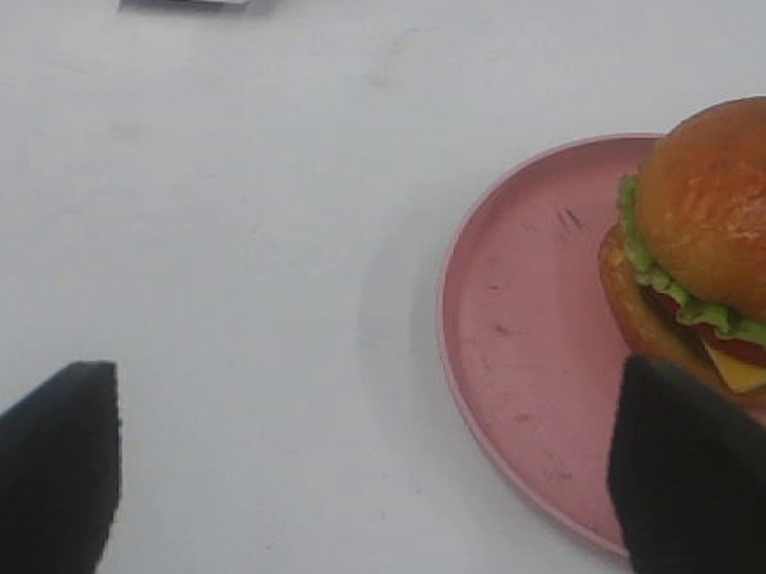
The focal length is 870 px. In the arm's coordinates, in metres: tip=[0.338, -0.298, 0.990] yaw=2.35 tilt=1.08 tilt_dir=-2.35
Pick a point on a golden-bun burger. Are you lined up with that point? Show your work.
Golden-bun burger: at (765, 250)
Spot straight below the gripper: below the picture
Offset right in the picture ≈ 0.133 m
Offset up in the picture ≈ 0.120 m
Picture right, in the arm's axes = (cos(yaw), sin(yaw)) = (cos(2.35), sin(2.35)) = (-0.703, 0.711)
Picture up, in the arm's axes = (-sin(yaw), cos(yaw)) = (-0.711, -0.703)
Move = offset right × picture right + offset up × picture up = 0.133 × (-0.703, 0.711) + 0.120 × (-0.711, -0.703) = (-0.179, 0.010) m
Goal = tip + move = (0.338, -0.298) + (-0.179, 0.010) = (0.159, -0.288) m
Length of the move = √((-0.179)² + 0.010²) = 0.179 m
Lined up (within 0.02 m)? 0.179 ≥ 0.02, so no
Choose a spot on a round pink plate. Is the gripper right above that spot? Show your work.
Round pink plate: at (531, 335)
Spot straight below the gripper: below the picture
Offset right in the picture ≈ 0.075 m
Offset up in the picture ≈ 0.150 m
Picture right, in the arm's axes = (cos(yaw), sin(yaw)) = (cos(2.35), sin(2.35)) = (-0.703, 0.711)
Picture up, in the arm's axes = (-sin(yaw), cos(yaw)) = (-0.711, -0.703)
Move = offset right × picture right + offset up × picture up = 0.075 × (-0.703, 0.711) + 0.150 × (-0.711, -0.703) = (-0.159, -0.052) m
Goal = tip + move = (0.338, -0.298) + (-0.159, -0.052) = (0.179, -0.350) m
Length of the move = √((-0.159)² + (-0.052)²) = 0.167 m
Lined up (within 0.02 m)? 0.167 ≥ 0.02, so no
